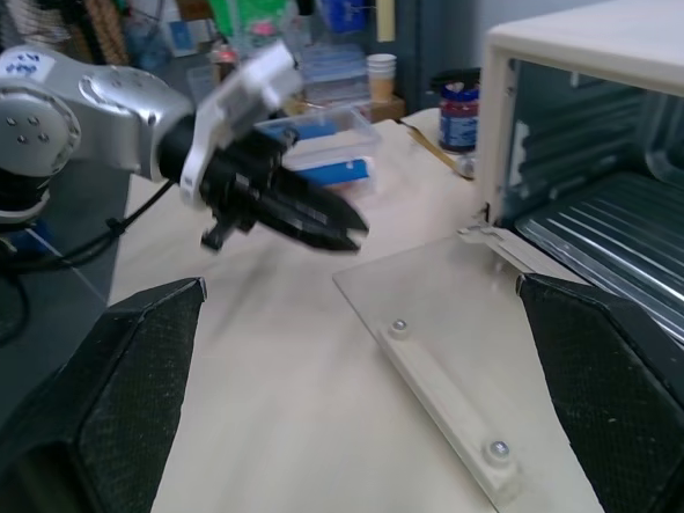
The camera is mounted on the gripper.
Determine whether the surface at x=519, y=232 is located at a distance greater than 0.63 m from the camera.
No

So how much further back is the surface at x=304, y=302 than the surface at x=500, y=435, then? Use m. Number only.
0.13

Judging from the image, how far is the surface at x=495, y=52 from the surface at x=428, y=158? Use m. Number only.
0.29

Guess how far the surface at x=428, y=158 is from the lens. Use m. Number only.
0.61

What's the camera's distance to the surface at x=313, y=357? Use m. Number only.
0.33

Give me the depth of the surface at x=398, y=314. Use m. Number only.
0.36

